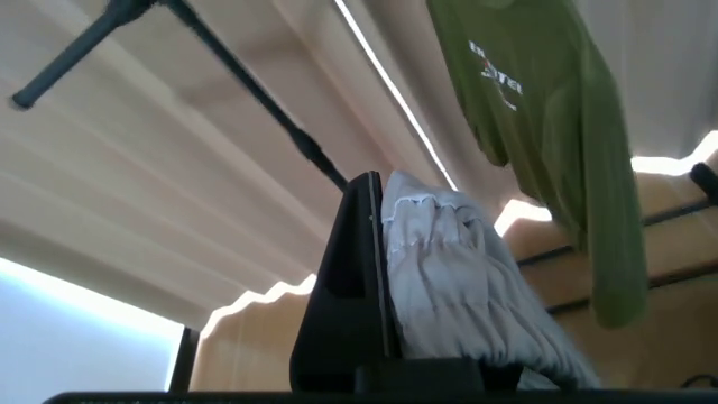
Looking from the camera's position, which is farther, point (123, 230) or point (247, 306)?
point (247, 306)

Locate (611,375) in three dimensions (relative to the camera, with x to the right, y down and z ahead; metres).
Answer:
(0.628, 0.432, 0.894)

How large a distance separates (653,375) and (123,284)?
172.9 centimetres

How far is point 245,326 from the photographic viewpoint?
1637mm

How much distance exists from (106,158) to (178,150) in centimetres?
19.8

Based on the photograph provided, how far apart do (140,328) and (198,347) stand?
29.4 centimetres

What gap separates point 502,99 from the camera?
54.3cm

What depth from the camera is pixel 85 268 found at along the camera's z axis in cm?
132.9

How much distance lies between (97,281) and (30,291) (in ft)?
0.621

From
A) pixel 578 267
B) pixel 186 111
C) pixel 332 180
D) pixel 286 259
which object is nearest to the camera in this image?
pixel 332 180

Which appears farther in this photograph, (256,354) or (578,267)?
(256,354)

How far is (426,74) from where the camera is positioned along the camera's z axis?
776 millimetres

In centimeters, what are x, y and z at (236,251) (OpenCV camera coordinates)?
(-43.7, 18.4, 131.9)

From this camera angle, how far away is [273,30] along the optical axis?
2.291ft

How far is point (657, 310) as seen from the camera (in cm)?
90.9

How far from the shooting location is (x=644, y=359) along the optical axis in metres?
0.877

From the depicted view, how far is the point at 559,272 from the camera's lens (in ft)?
3.551

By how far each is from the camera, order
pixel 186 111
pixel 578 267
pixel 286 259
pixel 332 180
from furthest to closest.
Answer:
pixel 286 259 > pixel 578 267 > pixel 186 111 > pixel 332 180

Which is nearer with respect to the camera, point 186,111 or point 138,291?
point 186,111

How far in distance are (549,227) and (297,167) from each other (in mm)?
815

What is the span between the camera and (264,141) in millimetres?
906

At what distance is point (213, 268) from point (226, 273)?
0.052 m

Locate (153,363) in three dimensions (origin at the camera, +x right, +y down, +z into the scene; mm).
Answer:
(-831, 661, 1473)
